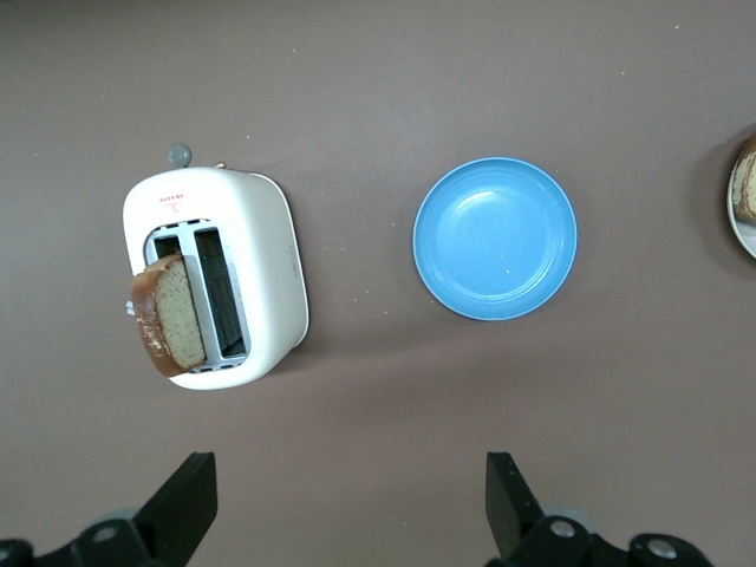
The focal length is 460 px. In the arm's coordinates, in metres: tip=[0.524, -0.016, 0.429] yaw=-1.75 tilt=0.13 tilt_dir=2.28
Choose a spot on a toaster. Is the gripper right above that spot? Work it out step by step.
Toaster: at (236, 278)
Where the gripper would land: (401, 273)
Error right in the image ≈ -0.153 m
Error up in the image ≈ 0.021 m
Image right, in the arm's axes = (cos(yaw), sin(yaw)) = (cos(-1.75), sin(-1.75)) = (-0.178, -0.984)
Image up, in the arm's axes = (-sin(yaw), cos(yaw)) = (0.984, -0.178)
Move = error right · image right + error up · image up = -0.153 · (-0.178, -0.984) + 0.021 · (0.984, -0.178) = (0.048, 0.147) m
Goal = tip + move = (0.524, -0.016) + (0.048, 0.147) = (0.572, 0.131) m
Distance to move = √(0.048² + 0.147²) = 0.155 m
Lined up (within 0.02 m)? 0.155 ≥ 0.02, so no
